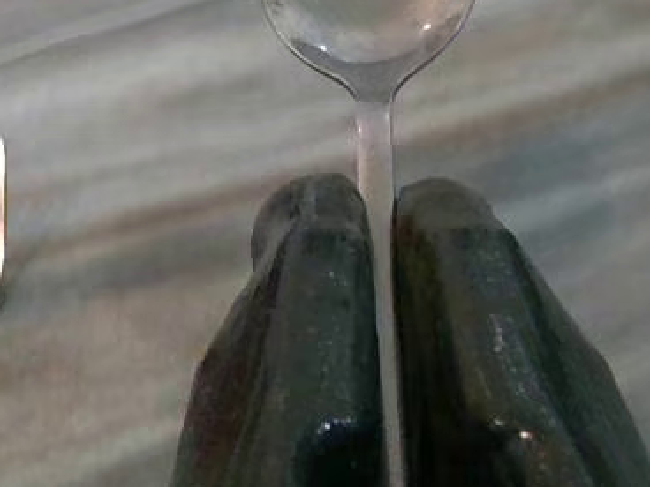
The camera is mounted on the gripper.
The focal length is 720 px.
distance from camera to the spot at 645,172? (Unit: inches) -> 8.1 inches
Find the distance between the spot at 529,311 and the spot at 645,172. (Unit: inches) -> 6.2 inches
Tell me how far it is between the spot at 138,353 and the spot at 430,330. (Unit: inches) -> 4.8 inches
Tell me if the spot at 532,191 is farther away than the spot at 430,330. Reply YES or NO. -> YES
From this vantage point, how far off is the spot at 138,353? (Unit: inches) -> 7.0 inches
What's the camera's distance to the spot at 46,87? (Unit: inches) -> 11.5 inches
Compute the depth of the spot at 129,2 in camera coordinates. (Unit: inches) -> 13.9 inches
